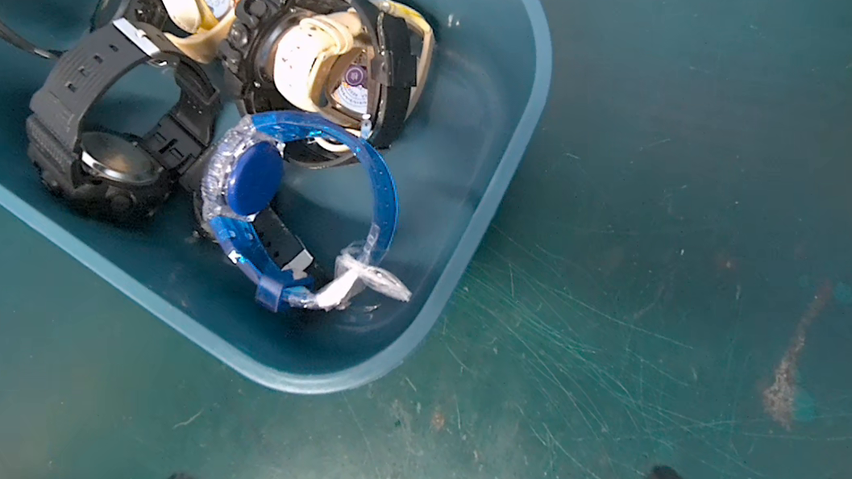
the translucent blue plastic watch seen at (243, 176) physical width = 76 mm
